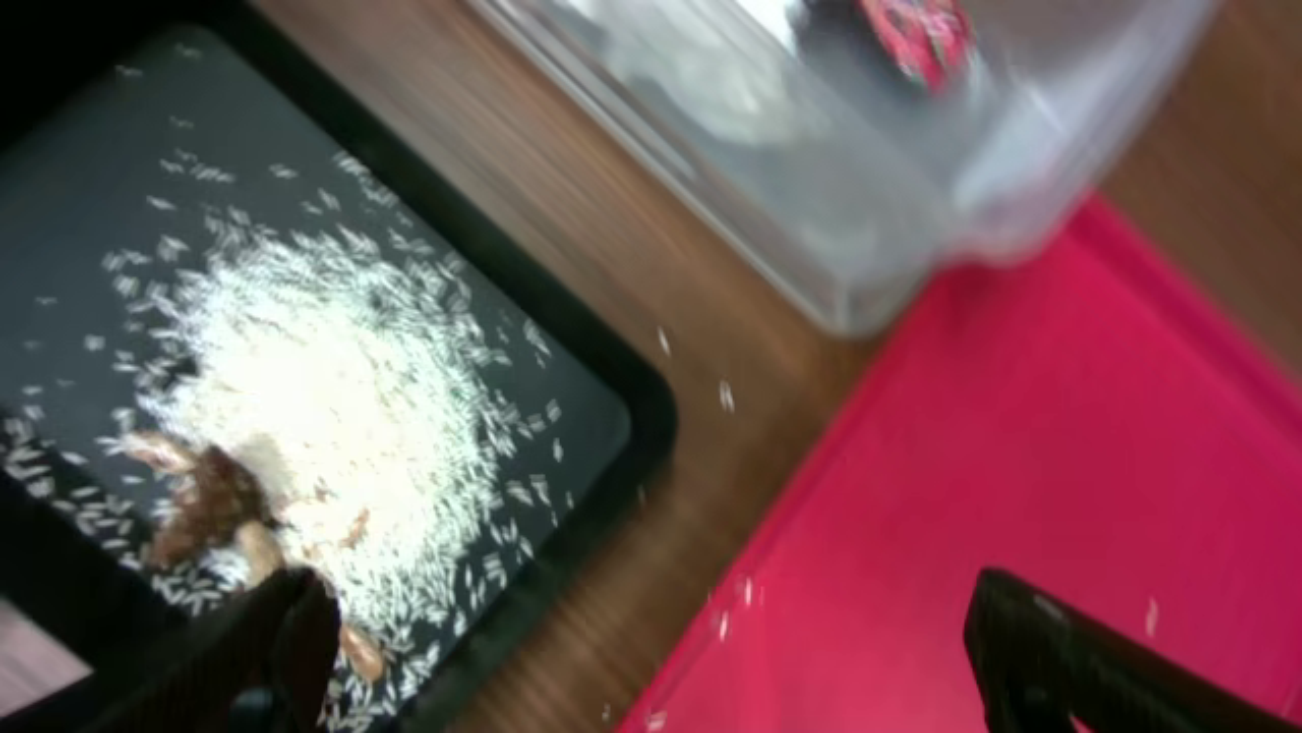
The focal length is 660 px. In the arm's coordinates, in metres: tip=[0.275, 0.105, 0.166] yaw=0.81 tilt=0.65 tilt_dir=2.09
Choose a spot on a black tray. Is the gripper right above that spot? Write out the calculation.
Black tray: at (84, 33)
Spot straight below the gripper: (557, 521)
Error right in the image ~ -0.182 m
Error up in the image ~ 0.179 m
Image right, in the arm's axes = (cos(yaw), sin(yaw)) = (cos(0.81), sin(0.81)) = (0.689, 0.724)
Image up, in the arm's axes = (-sin(yaw), cos(yaw)) = (-0.724, 0.689)
Move = error right * image right + error up * image up = -0.182 * (0.689, 0.724) + 0.179 * (-0.724, 0.689) = (-0.255, -0.008) m
Goal = tip + move = (0.275, 0.105) + (-0.255, -0.008) = (0.020, 0.097) m
Distance to move = sqrt((-0.255)**2 + (-0.008)**2) = 0.255 m
Lined up (within 0.02 m)? 0.255 >= 0.02, so no
